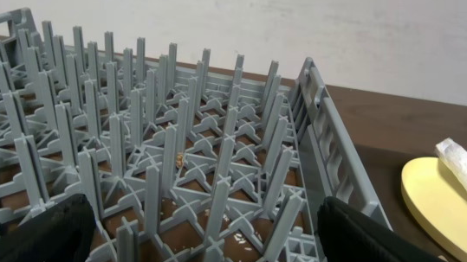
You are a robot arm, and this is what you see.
Question: Compute the lateral displacement of the yellow plate at pixel (444, 210) from the center of the fingertips. Give it in cm. Format: JSON Positive means right.
Answer: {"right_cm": 28.5}

Question: how about the yellow plate at pixel (444, 210), up or down from the gripper axis in the gripper cam? Format: JSON
Answer: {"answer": "down"}

Question: The yellow plate at pixel (444, 210): how far in front of the fingers, along the direction the hand points, in cm? Format: JSON
Answer: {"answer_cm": 17.5}

